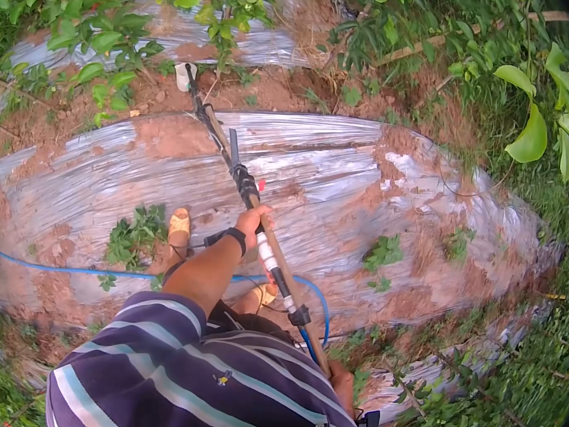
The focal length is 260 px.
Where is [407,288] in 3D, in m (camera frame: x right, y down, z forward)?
(0.761, 0.435, 1.380)

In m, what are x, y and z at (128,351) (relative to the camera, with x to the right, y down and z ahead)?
(-0.128, 0.122, 0.169)

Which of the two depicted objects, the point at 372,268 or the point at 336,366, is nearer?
the point at 336,366

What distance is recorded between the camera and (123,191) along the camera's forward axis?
1055 mm

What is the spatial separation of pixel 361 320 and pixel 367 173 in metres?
0.800

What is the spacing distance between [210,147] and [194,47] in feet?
1.900

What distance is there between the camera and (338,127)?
1.311 metres

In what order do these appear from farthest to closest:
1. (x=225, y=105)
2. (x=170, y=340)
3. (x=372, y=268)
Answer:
(x=372, y=268), (x=225, y=105), (x=170, y=340)

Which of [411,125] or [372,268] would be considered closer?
[372,268]

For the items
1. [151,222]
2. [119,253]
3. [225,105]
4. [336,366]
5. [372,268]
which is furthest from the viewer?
[372,268]

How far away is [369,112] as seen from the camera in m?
1.345

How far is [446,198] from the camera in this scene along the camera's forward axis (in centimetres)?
147.6

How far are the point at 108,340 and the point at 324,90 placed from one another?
4.708 feet

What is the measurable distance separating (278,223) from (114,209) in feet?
2.683

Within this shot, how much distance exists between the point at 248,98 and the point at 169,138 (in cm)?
43.4

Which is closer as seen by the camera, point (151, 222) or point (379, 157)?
point (151, 222)

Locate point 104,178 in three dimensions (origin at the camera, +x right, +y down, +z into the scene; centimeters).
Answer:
(-86.9, -17.6, 103.0)

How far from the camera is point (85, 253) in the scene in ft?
3.323

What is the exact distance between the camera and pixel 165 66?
1.030 m

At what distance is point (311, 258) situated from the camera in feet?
4.186

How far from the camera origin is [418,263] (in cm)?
138.1

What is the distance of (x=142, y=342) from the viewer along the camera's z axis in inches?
8.01

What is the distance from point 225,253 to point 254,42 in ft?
4.114
